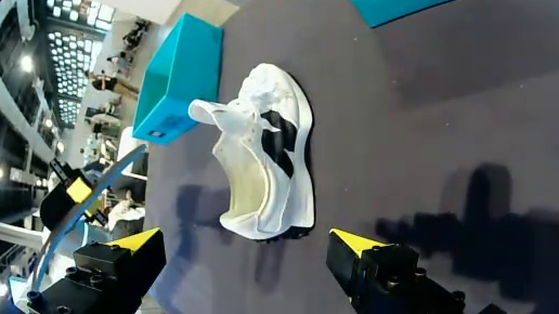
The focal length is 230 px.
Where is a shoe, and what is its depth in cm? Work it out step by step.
Position in the image: (267, 122)
Edge pixels: (242, 85), (285, 231)
Apparent size = √((285 - 242)² + (231 - 85)²) = 152 px
Physical size ≈ 21.8 cm
Distance = focal length × physical size / apparent size = 230 × 21.8 / 152 = 33.0 cm
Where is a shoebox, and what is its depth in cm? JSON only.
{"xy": [182, 73], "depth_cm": 52.3}
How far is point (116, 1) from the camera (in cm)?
418.5
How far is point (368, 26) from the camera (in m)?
0.28
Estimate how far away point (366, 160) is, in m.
0.26
